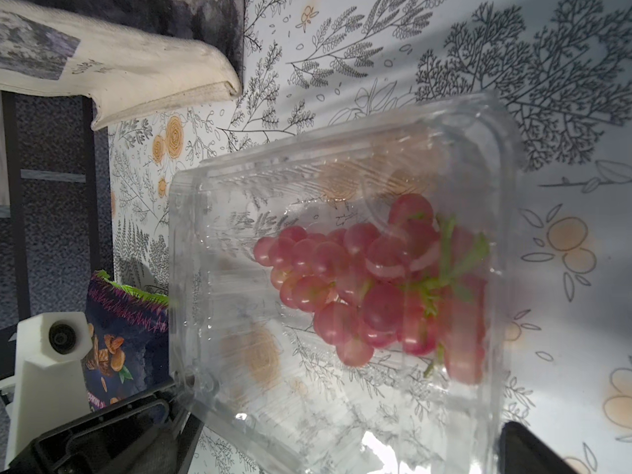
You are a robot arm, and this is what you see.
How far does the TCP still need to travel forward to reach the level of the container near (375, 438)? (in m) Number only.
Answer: 0.062
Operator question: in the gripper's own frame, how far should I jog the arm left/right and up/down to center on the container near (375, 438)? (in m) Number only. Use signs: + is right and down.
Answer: (0.023, 0.083)
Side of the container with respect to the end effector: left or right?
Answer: right
